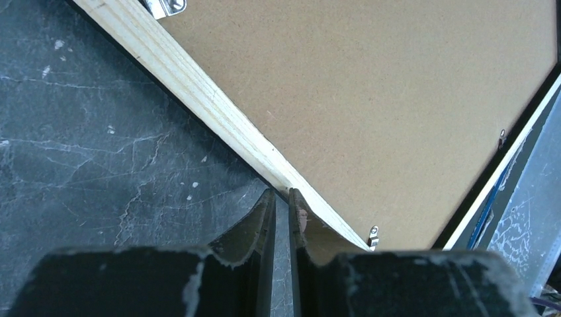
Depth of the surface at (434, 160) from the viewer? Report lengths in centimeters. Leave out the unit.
23.8
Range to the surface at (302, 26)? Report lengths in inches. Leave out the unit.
5.6
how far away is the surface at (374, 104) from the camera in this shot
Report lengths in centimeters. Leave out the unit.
18.3
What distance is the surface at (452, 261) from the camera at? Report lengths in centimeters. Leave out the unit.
3.3
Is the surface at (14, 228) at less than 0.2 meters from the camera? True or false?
true
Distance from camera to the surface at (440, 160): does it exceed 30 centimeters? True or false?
false
